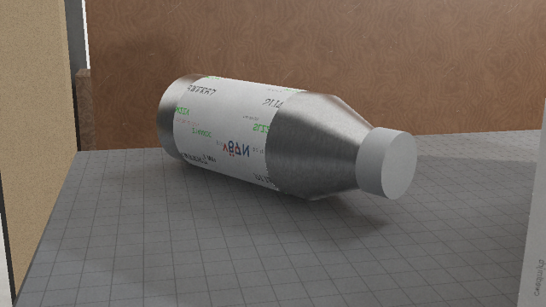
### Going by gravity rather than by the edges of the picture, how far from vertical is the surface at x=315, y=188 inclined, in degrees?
38 degrees

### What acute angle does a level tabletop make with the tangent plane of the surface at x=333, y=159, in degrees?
84 degrees

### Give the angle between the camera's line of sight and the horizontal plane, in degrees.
16 degrees

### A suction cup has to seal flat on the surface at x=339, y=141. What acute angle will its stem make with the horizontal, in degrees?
30 degrees

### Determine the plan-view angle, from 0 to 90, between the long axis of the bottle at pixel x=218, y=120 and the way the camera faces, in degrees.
48 degrees

